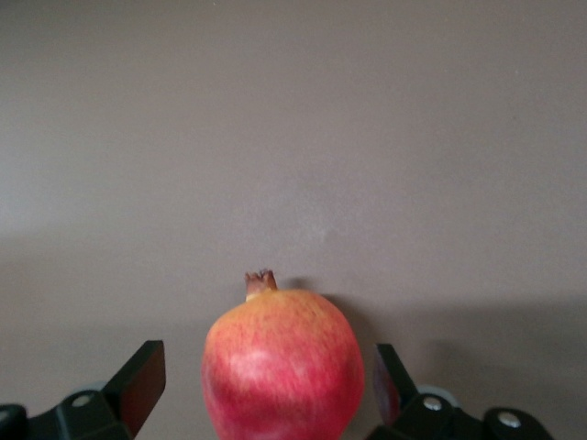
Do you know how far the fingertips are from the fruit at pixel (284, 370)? The distance from the fingertips to the fruit at pixel (284, 370) is 3.0 cm.
